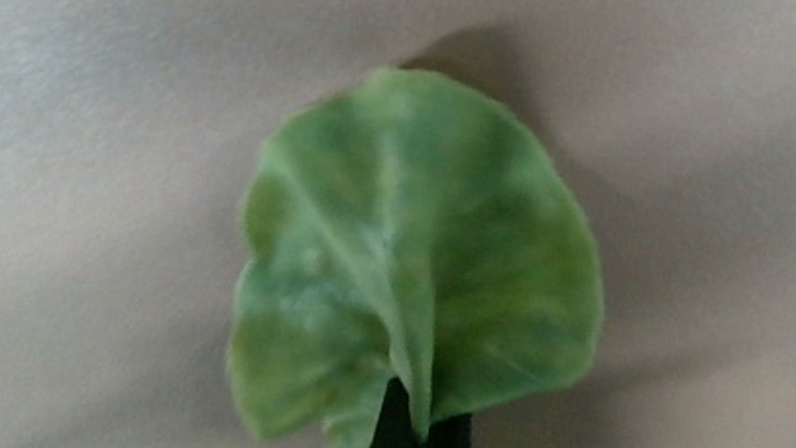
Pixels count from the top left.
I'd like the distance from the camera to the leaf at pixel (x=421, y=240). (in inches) Its depth is about 5.5 inches.
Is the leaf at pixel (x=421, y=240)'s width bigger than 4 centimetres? Yes
